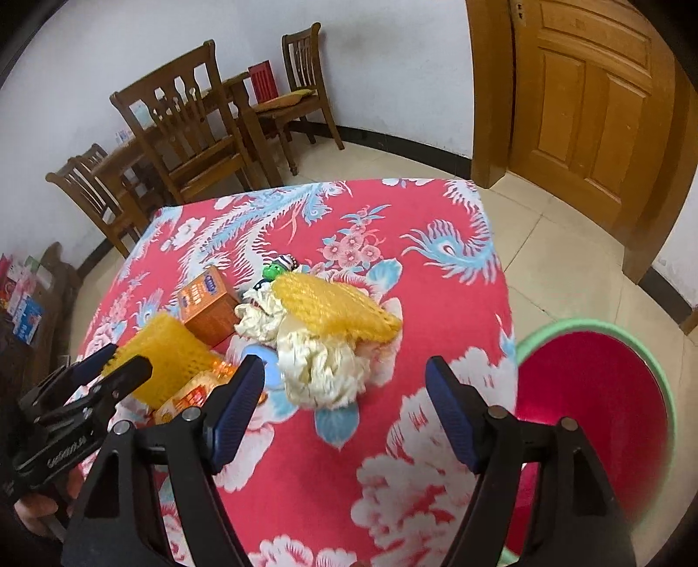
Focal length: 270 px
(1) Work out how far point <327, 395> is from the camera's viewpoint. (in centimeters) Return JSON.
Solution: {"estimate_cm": 14.2}
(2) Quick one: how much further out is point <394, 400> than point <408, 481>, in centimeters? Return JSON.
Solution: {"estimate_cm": 3.6}
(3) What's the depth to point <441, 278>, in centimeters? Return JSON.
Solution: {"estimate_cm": 22.1}
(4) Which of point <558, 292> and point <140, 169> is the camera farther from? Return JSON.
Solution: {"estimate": "point <140, 169>"}
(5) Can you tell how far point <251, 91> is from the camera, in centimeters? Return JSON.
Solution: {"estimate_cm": 178.4}
